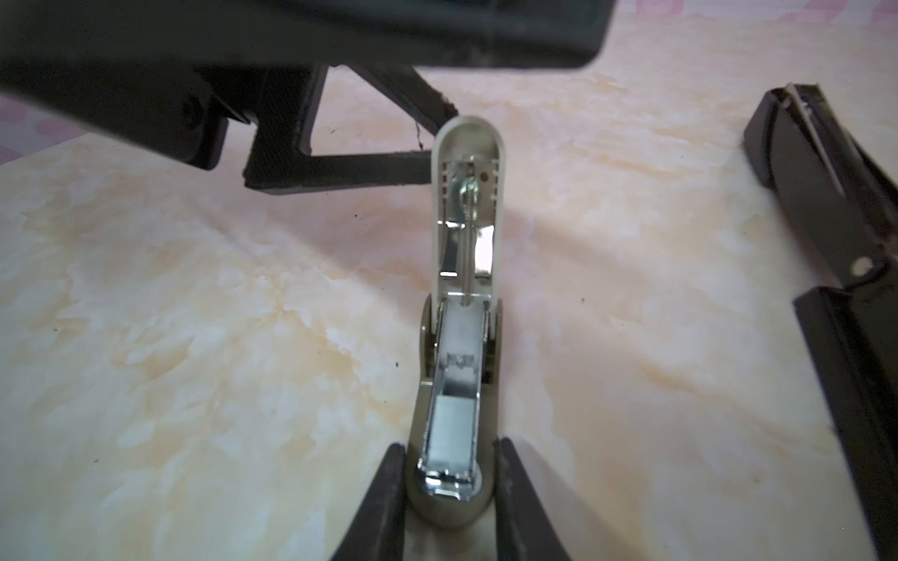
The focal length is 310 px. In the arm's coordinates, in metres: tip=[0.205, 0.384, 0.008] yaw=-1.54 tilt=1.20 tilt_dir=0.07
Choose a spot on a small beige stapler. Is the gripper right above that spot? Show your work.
Small beige stapler: pixel (459, 349)
Going straight down, the gripper lands at: (443, 460)
Error right in the picture: about 0.008 m
Error up in the picture: about 0.026 m
Picture right, in the arm's axes = (cos(yaw), sin(yaw)) = (cos(-1.54), sin(-1.54)) = (0.031, -1.000)
Picture up, in the arm's axes = (-sin(yaw), cos(yaw)) = (1.000, 0.031)
Move = error right * picture right + error up * picture up = 0.008 * (0.031, -1.000) + 0.026 * (1.000, 0.031) = (0.026, -0.007) m
Goal = tip + move = (0.205, 0.384) + (0.026, -0.007) = (0.231, 0.377) m
Distance to move = sqrt(0.026^2 + (-0.007)^2) = 0.027 m
Lined up (within 0.02 m)? 0.027 >= 0.02, so no
